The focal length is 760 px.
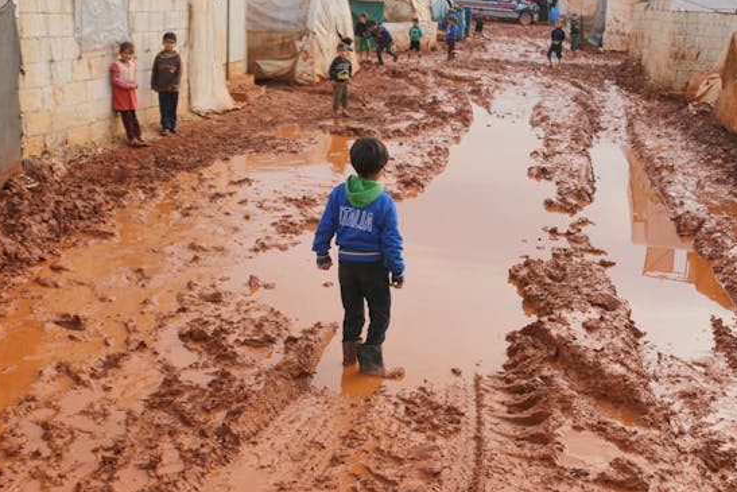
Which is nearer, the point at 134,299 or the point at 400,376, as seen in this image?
the point at 400,376

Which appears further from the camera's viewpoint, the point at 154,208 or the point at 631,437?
the point at 154,208

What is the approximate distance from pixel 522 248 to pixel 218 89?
307 inches

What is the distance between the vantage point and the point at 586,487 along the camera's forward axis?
363cm

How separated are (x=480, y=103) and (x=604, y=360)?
11.9m

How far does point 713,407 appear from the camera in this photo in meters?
4.52

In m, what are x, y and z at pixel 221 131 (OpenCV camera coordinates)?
(-2.28, -1.78, 11.82)

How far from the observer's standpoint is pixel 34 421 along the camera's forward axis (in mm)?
4026

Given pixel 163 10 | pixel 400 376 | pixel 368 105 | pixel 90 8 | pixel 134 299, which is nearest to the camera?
pixel 400 376

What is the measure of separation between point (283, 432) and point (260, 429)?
124mm

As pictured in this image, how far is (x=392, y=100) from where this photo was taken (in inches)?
602

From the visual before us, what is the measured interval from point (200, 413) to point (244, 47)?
512 inches

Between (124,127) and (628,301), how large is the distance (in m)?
7.20

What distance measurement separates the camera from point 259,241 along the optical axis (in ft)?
23.0

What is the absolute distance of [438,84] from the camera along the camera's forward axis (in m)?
18.2

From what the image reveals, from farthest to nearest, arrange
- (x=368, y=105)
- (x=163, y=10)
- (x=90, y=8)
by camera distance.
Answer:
(x=368, y=105) → (x=163, y=10) → (x=90, y=8)

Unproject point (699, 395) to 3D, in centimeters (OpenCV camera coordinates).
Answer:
(207, 93, 465)

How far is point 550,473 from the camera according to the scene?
372cm

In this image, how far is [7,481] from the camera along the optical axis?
137 inches

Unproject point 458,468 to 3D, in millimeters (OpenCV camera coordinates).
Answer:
(448, 1102, 3721)

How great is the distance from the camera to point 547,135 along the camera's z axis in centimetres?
1272

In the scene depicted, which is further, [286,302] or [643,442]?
[286,302]

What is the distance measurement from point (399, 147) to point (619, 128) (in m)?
5.19
